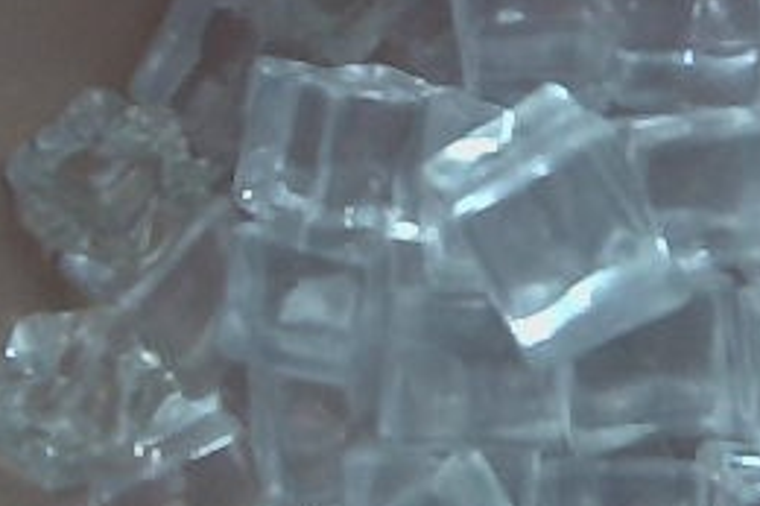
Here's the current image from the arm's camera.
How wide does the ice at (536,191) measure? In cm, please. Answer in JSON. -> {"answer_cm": 2.0}
